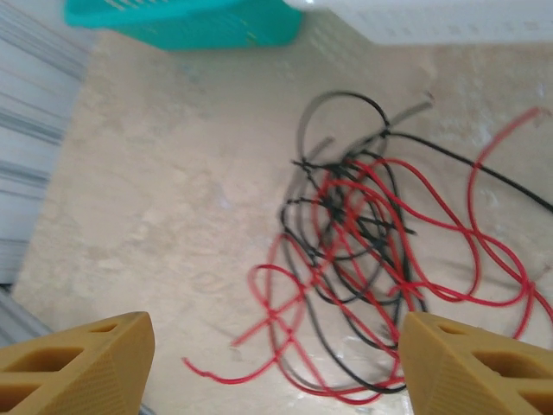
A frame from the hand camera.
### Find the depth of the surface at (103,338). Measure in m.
Its depth is about 0.076 m.

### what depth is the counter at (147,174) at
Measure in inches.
Its depth is about 15.6 in.

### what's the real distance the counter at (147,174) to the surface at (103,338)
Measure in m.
It comes to 0.347 m.

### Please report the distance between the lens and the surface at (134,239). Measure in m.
I'd say 0.386 m.

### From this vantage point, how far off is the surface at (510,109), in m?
Estimated at 0.229 m.

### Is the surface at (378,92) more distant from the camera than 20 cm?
yes

